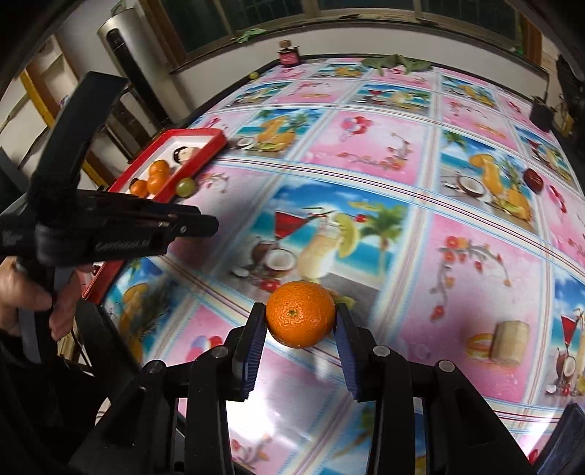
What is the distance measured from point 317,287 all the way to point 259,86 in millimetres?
537

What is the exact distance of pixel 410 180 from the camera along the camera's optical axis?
7.36 inches

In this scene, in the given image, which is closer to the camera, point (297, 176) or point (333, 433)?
point (333, 433)

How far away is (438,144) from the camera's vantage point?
0.204 meters

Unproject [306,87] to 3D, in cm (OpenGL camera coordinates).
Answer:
(1.7, 32.9, -36.3)

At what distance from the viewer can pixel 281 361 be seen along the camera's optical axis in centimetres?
13.7

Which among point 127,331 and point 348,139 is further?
point 348,139

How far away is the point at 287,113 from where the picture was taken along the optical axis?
0.308 metres

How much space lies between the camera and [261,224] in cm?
20.0

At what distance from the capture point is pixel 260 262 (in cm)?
18.0

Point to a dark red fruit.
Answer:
(533, 180)

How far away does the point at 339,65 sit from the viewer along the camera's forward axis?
1.369 feet

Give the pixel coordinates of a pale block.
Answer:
[510, 342]

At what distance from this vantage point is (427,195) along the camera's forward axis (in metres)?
0.175

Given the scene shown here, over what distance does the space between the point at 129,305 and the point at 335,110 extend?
0.368 metres

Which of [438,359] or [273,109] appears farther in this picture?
[273,109]

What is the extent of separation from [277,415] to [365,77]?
537 mm

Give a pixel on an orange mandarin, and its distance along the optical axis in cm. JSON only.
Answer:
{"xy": [301, 315], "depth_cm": 10.3}

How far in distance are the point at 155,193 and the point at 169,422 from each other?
291mm

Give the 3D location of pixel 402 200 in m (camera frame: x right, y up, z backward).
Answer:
(0.090, 0.044, -0.178)
